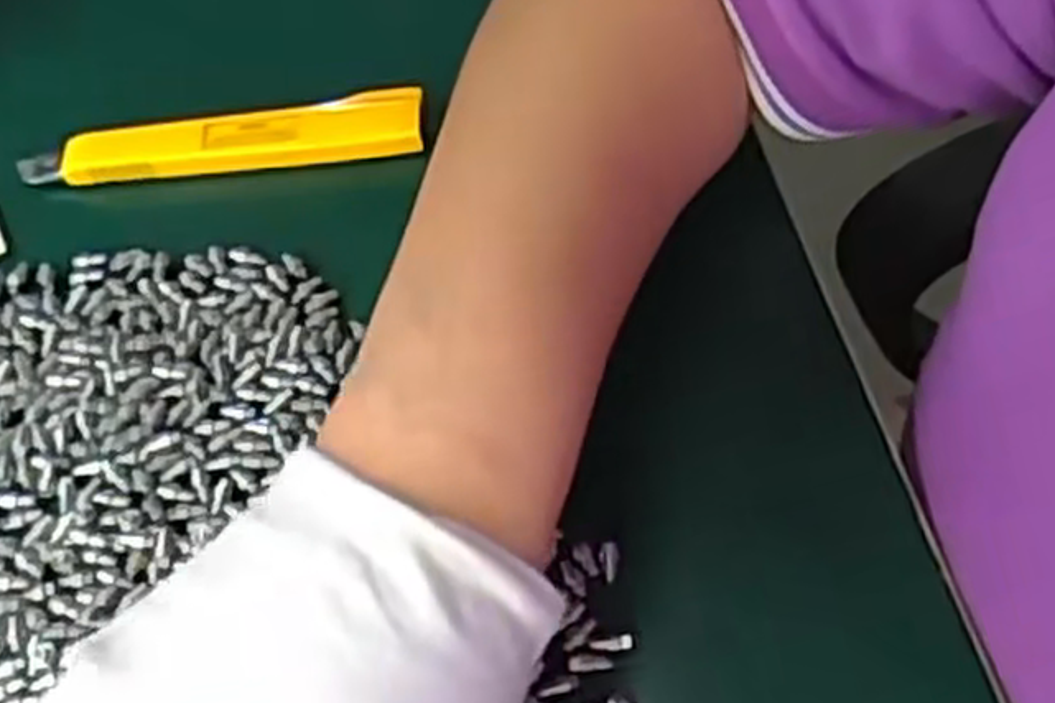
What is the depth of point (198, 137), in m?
0.379
